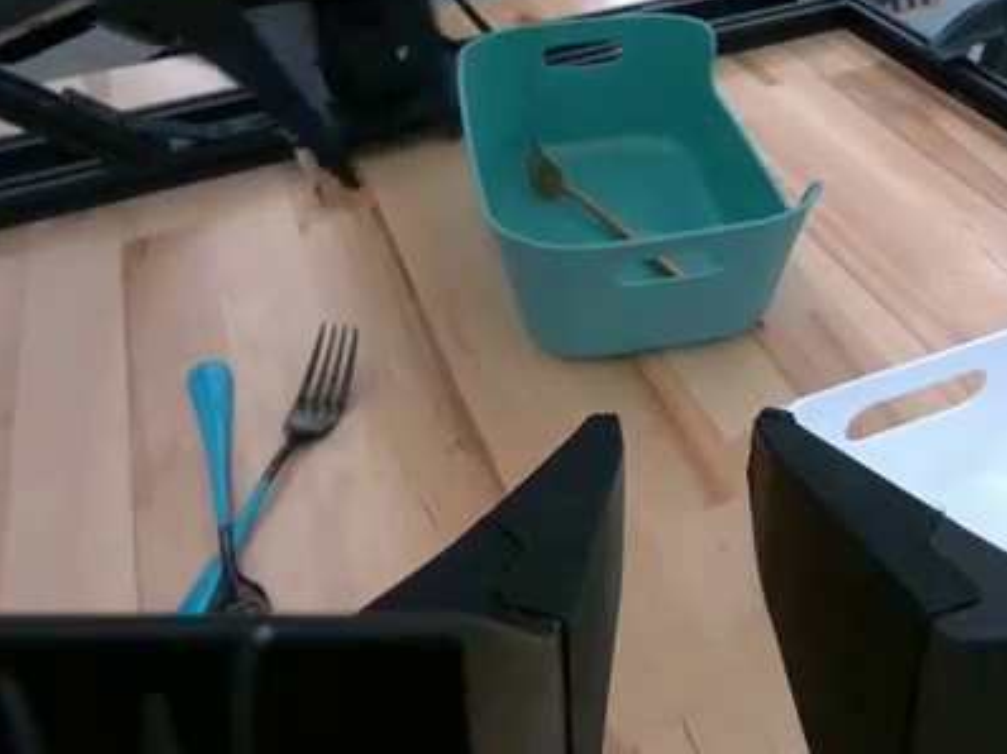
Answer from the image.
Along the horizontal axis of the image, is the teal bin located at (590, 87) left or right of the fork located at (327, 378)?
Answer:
right
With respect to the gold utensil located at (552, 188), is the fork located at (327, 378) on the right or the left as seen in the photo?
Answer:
left
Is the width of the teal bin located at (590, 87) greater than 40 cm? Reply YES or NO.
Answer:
NO
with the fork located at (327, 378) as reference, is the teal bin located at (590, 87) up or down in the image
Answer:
up
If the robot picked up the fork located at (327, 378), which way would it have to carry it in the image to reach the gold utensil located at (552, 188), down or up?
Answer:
up
